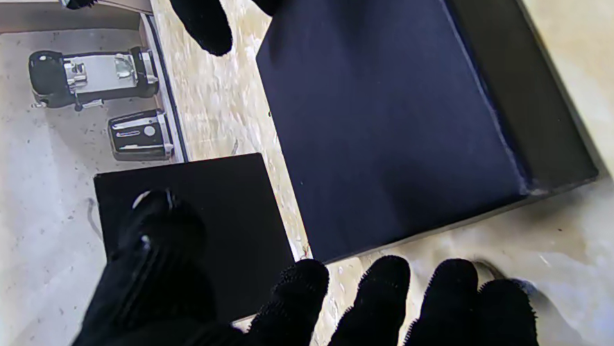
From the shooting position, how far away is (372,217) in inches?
6.84

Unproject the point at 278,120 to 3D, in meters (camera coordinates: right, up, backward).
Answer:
(-0.018, 0.033, -0.246)

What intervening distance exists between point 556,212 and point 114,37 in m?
0.876

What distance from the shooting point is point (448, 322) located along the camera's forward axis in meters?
0.111

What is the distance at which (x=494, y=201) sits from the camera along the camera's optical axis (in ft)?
0.381

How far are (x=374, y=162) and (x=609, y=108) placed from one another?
81mm

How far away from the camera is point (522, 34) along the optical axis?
130 millimetres

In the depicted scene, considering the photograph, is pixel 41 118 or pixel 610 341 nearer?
pixel 610 341

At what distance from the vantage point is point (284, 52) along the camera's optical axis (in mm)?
225

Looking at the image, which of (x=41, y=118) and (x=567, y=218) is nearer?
(x=567, y=218)

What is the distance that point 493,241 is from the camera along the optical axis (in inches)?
6.10

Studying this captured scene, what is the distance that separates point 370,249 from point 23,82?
789 mm

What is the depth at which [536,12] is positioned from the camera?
0.131 m

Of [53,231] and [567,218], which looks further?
[53,231]

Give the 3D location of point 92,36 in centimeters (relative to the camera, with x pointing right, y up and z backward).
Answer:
(-44.0, 27.8, -78.3)

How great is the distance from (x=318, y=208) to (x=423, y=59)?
0.352 feet

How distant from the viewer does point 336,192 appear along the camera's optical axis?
19.7 centimetres

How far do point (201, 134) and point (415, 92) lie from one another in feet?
1.604

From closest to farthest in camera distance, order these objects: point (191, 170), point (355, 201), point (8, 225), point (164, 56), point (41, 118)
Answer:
point (355, 201)
point (191, 170)
point (8, 225)
point (41, 118)
point (164, 56)

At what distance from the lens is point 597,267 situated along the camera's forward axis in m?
0.122

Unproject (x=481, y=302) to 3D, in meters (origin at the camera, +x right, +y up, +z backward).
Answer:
(0.056, -0.041, -0.120)

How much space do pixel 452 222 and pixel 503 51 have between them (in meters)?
0.058

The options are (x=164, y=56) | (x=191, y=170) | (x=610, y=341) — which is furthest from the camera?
(x=164, y=56)
